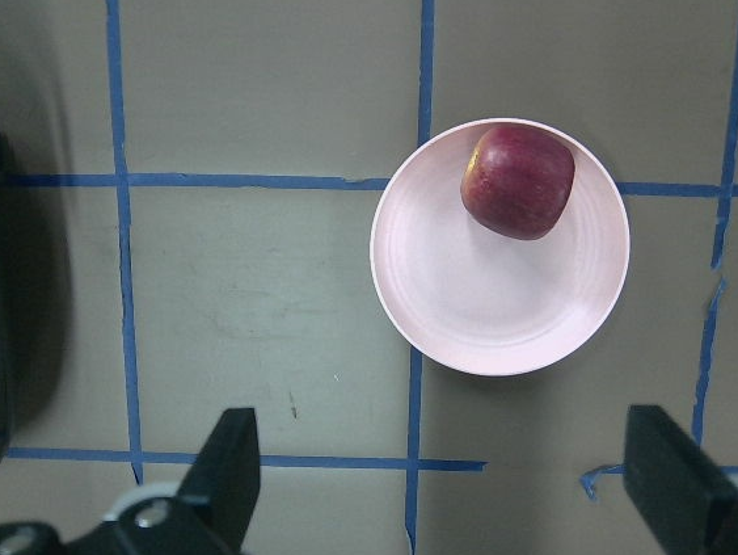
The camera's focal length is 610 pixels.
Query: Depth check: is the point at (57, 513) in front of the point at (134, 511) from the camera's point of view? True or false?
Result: False
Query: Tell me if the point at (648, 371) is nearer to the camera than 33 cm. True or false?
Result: False
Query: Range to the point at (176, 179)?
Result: 49.5 cm
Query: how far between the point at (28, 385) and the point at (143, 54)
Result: 29.3 cm
